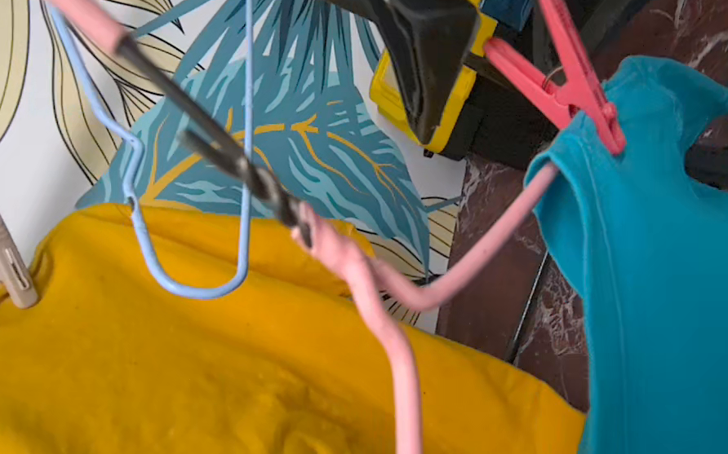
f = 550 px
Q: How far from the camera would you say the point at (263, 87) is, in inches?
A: 28
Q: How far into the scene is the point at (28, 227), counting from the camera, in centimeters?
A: 61
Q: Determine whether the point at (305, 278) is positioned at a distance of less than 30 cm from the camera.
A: Nope
